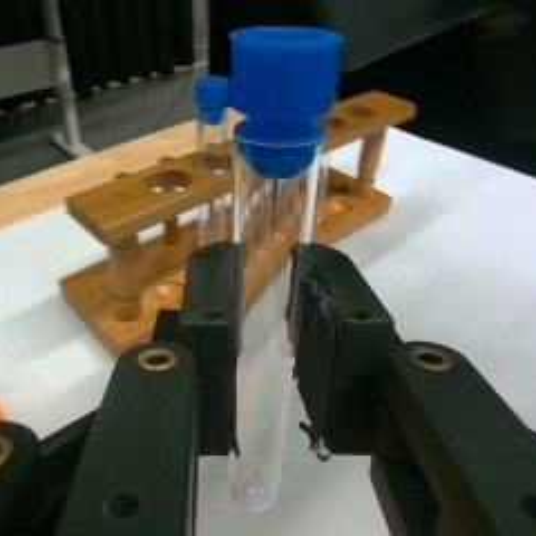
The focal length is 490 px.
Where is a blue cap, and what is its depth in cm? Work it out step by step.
Location: (286, 59)
Edges: (233, 102), (331, 102)
Apparent size = 331 - 233 = 98 px
True size ~ 1.2 cm
Distance from the camera = focal length * true size / apparent size = 490 * 1.2 / 98 = 6.0 cm
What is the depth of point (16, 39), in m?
1.917
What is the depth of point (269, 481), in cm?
10.6
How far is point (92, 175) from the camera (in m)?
0.456
